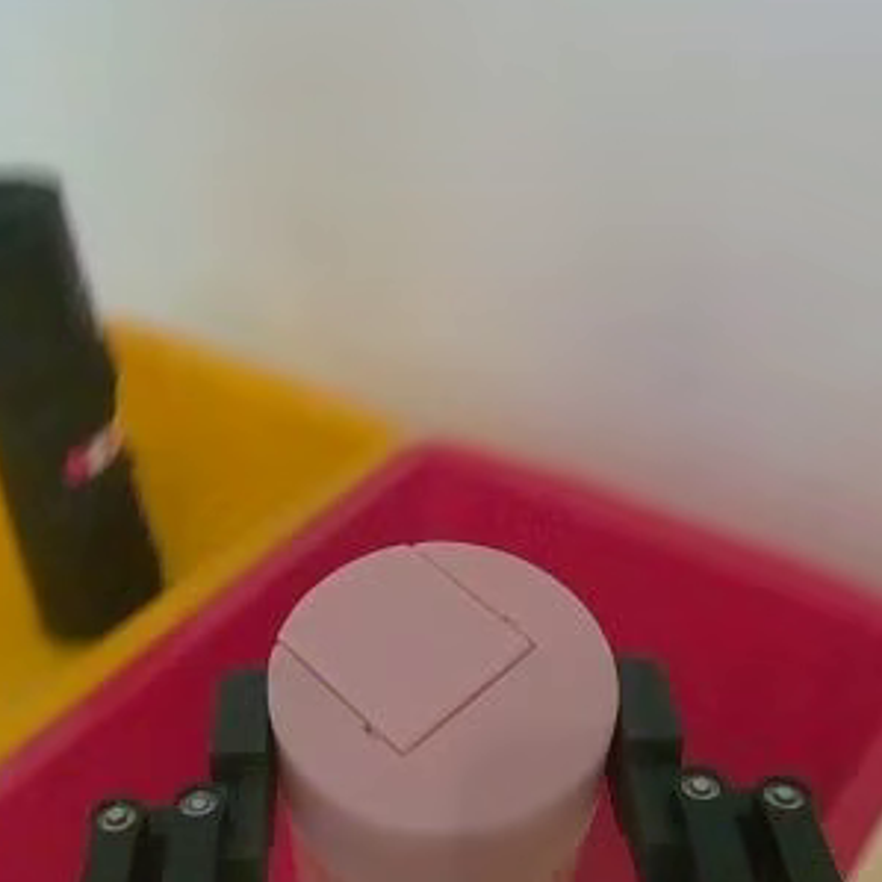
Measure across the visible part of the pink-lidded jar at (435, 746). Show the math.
Actual size ≈ 4.4 cm
Edges: (282, 757), (612, 734)
Size in pixels = √((612 - 282)² + (757 - 734)²) = 331 px
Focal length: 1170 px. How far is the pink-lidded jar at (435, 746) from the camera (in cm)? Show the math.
Depth = focal length · actual size / size in pixels = 1170 · 4.4 / 331 = 15.6 cm
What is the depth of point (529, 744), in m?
0.154
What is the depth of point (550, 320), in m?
0.422
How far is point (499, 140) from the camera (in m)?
0.398
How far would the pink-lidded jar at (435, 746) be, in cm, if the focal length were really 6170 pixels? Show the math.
Depth = focal length · actual size / size in pixels = 6170 · 4.4 / 331 = 82.0 cm
